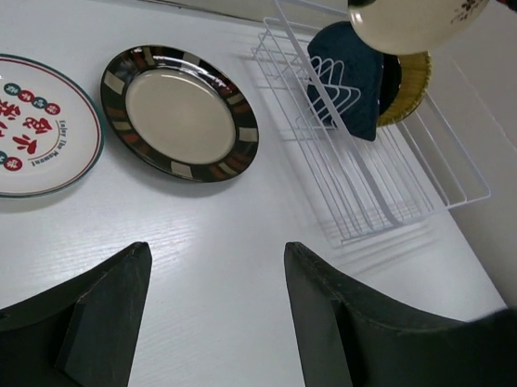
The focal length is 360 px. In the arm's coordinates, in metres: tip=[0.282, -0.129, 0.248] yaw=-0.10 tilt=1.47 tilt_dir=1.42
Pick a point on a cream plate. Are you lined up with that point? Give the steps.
Cream plate: at (408, 13)
Where the gripper would land if lowered vertically: (106, 351)
Error right in the picture ≈ 0.213 m
Error up in the picture ≈ 0.318 m
Picture right, in the arm's axes = (cos(yaw), sin(yaw)) = (cos(-0.10), sin(-0.10)) = (0.995, -0.100)
Picture up, in the arm's axes = (-sin(yaw), cos(yaw)) = (0.100, 0.995)
Move = error right × picture right + error up × picture up = 0.213 × (0.995, -0.100) + 0.318 × (0.100, 0.995) = (0.244, 0.295) m
New position = tip + move = (0.282, -0.129) + (0.244, 0.295) = (0.526, 0.166) m
Length of the move = √(0.244² + 0.295²) = 0.383 m
Lined up (within 0.02 m)? 0.383 ≥ 0.02, so no
